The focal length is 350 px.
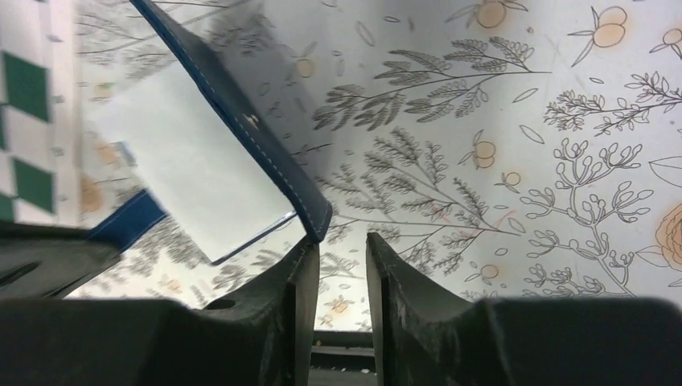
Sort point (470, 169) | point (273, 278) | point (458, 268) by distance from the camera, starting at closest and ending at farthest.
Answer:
point (273, 278)
point (470, 169)
point (458, 268)

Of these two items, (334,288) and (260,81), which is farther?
(334,288)

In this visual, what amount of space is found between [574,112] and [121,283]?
0.32m

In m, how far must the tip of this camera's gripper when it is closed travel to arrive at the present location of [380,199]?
0.05

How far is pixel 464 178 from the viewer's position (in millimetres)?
178

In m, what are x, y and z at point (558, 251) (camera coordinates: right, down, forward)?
(0.111, 0.028, 0.179)

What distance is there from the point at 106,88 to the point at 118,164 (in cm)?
4.9

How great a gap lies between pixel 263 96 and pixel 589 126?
15.9 cm

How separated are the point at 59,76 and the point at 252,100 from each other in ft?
0.43

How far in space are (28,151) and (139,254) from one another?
0.10 metres

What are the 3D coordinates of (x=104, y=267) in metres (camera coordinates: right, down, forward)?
(-0.134, 0.039, 0.193)

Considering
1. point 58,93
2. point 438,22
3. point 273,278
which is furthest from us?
point 58,93

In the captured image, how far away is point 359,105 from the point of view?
17.7 cm

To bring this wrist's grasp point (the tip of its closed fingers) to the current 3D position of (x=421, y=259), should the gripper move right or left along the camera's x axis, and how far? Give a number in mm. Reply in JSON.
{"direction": "right", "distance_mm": 45}

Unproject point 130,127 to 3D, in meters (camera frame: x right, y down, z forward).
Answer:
(-0.103, -0.033, 0.166)

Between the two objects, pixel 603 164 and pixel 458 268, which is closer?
pixel 603 164

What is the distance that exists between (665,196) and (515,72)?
0.09m

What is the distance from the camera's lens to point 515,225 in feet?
0.59

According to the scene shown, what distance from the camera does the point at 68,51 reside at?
205mm

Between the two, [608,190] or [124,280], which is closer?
[608,190]

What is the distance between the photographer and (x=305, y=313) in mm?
101

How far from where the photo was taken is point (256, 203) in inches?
7.19

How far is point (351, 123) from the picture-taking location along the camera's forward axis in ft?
0.59

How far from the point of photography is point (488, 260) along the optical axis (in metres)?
0.19

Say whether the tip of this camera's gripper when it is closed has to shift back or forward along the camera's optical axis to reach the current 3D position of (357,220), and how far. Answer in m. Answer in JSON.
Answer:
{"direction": "forward", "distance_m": 0.052}

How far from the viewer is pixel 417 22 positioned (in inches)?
6.19

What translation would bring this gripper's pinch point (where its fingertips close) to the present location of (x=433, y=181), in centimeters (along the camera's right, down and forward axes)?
(4.8, -2.6, 3.3)
